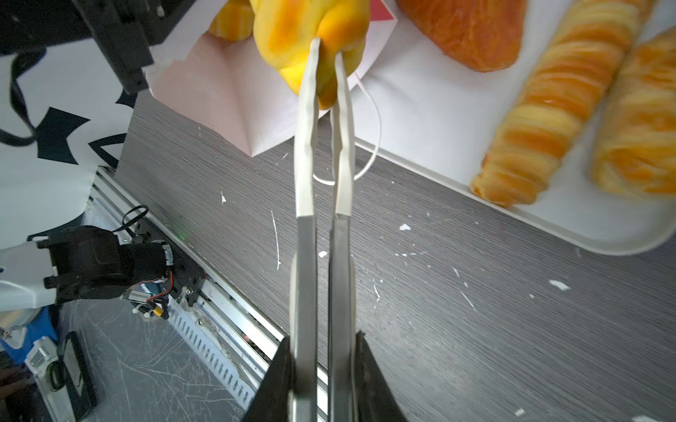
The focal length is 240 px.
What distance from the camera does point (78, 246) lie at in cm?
29.8

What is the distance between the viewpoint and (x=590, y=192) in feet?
0.66

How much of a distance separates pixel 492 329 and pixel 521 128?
0.17 m

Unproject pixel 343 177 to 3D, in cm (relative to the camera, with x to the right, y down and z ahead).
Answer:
(0.8, -1.3, 9.4)

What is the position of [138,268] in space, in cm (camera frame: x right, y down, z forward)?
(-28.1, 7.9, 36.1)

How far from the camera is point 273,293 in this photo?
333mm

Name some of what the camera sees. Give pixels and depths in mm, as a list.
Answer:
- glossy yellow bun (307,32): 112 mm
- long twisted stick (541,120): 191 mm

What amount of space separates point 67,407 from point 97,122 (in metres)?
0.61

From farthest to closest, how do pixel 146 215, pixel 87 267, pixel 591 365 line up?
pixel 146 215, pixel 87 267, pixel 591 365

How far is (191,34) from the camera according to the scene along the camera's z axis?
17.4 centimetres

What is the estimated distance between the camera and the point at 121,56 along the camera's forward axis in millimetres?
126

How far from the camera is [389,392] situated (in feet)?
0.21

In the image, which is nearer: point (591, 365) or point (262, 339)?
point (591, 365)

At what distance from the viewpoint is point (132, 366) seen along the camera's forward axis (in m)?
0.45

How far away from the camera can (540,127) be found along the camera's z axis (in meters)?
0.19

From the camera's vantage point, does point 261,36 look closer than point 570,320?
Yes

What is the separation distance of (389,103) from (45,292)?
465 mm

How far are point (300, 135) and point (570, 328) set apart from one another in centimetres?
27.6
